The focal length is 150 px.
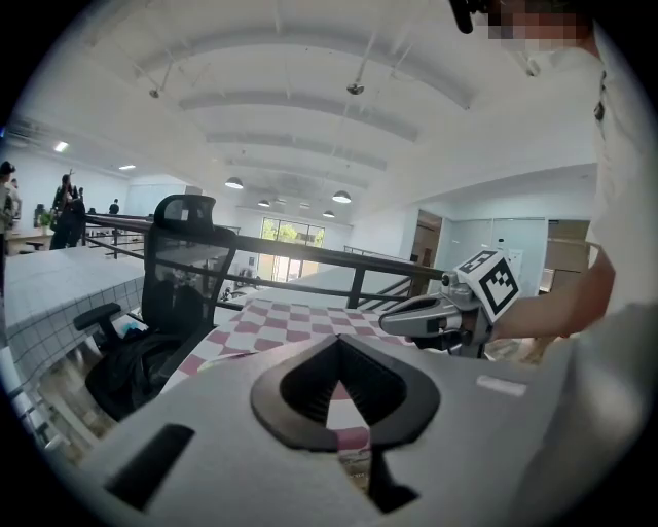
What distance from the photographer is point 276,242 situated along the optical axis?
774mm

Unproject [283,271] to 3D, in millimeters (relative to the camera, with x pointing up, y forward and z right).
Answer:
(-414, 6428, -2160)

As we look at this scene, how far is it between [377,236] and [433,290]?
222.2 cm

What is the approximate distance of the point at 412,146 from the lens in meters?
2.862

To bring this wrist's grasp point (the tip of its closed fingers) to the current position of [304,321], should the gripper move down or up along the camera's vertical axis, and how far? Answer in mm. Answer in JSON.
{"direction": "down", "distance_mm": 194}

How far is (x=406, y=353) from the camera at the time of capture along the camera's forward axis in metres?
0.074

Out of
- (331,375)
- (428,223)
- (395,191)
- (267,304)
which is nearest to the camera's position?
(331,375)

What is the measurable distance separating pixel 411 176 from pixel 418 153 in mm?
525

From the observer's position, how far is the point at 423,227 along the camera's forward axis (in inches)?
163.17

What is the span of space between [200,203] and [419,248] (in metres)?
4.810

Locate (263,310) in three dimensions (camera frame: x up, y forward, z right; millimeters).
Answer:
(-211, 622, -303)

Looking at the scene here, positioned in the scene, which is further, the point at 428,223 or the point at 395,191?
the point at 428,223

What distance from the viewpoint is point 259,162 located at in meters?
4.143

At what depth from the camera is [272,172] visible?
183.23 inches

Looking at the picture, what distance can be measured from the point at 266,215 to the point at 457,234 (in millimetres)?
6473

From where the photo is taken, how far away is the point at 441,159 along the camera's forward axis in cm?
212.5

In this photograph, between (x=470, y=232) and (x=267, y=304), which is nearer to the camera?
(x=267, y=304)

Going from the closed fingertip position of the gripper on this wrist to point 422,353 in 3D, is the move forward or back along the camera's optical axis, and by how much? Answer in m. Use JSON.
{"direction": "back", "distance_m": 0.038}

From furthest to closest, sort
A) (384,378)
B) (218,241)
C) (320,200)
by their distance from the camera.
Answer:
(320,200) > (218,241) > (384,378)

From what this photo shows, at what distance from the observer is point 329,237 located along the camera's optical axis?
601.0cm

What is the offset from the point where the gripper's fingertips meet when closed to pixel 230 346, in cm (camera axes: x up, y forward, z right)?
(-19.2, 25.8, -30.5)

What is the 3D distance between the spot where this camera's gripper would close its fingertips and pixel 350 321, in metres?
0.614

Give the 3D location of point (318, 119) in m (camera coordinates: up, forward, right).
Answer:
(3.045, 2.649, -0.339)

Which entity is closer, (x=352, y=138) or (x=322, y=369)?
(x=322, y=369)

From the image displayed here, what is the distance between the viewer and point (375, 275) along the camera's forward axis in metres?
2.515

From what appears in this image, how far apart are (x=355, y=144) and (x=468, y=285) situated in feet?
14.044

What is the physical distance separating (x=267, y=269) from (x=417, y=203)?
234.91 inches
